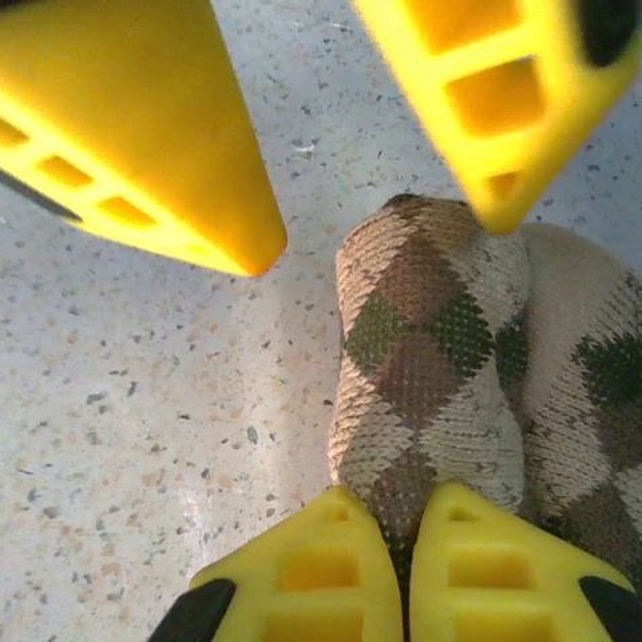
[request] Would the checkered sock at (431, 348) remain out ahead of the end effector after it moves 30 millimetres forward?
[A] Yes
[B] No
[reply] [B]
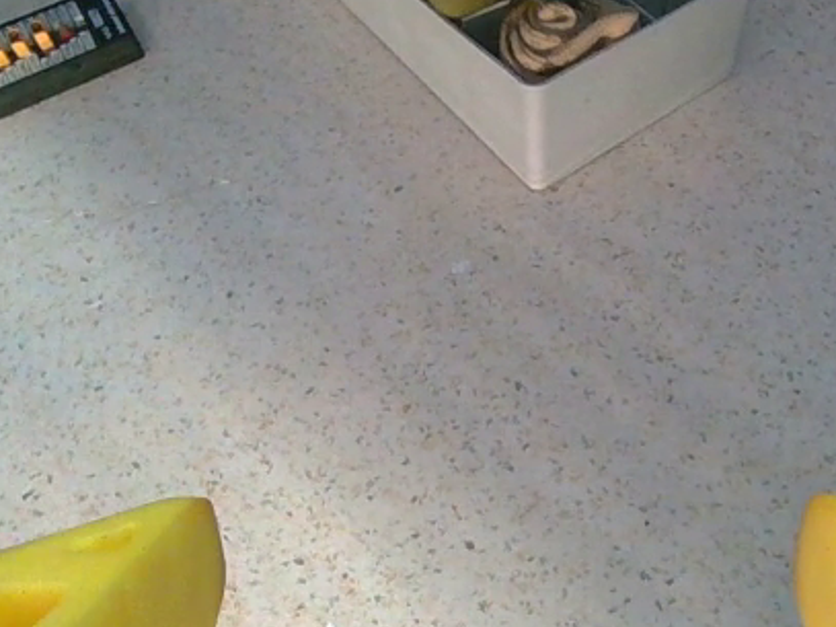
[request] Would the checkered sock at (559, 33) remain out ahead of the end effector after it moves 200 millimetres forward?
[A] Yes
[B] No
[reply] [A]
